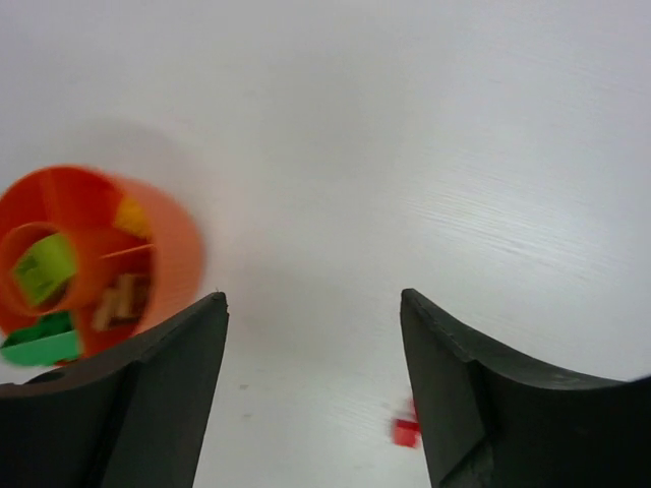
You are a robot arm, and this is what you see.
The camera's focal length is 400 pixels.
Input: What distance is the surface at (198, 192) from the camera at? No need to be exact. Say it as you would aloud.
Output: Thirty-seven centimetres
Input: What's the distance from my viewpoint to the surface at (111, 122)? No need to be exact. Say it as you would aloud.
Output: Thirty-eight centimetres
Input: distance from camera to the surface at (145, 194)? No need to be exact. Say it as you would aloud.
Output: Thirty centimetres
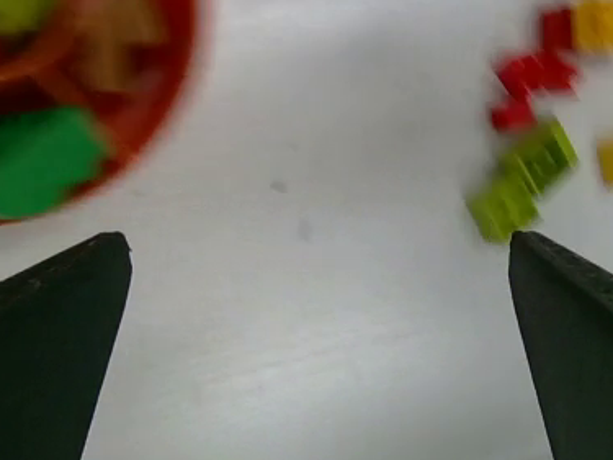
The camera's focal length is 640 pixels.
Input: What distance is the surface at (576, 457) from the camera at? No need to be exact. Say it as you would aloud.
Output: Eleven centimetres
Input: What's the distance from my viewpoint to the surface at (586, 356)? No need to be exact. Say it as you would aloud.
Output: Eleven centimetres
Input: distance from camera to the surface at (406, 269)? No need to be exact. Say it as you would aloud.
Output: Thirty-seven centimetres
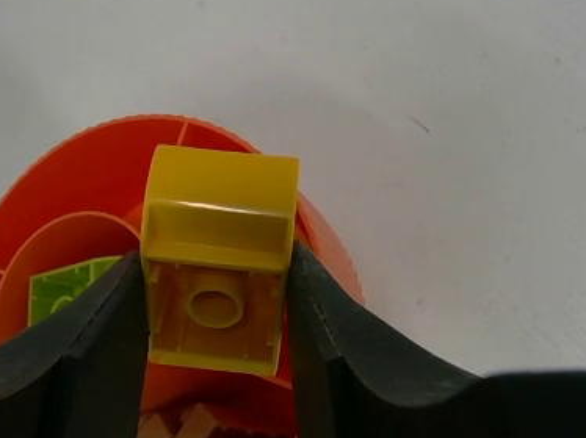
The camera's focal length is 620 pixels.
Input: What distance is the surface at (314, 161) from the camera at? No need to be exact. Say it as you would aloud.
Output: Thirty centimetres
Input: What's the distance from my viewpoint to the surface at (519, 60)? No need to be exact. Say it as you would aloud.
Output: Twenty-eight centimetres
Input: distance from camera to the surface at (309, 418)? No need to be exact. Say it as you would aloud.
Output: Ten centimetres
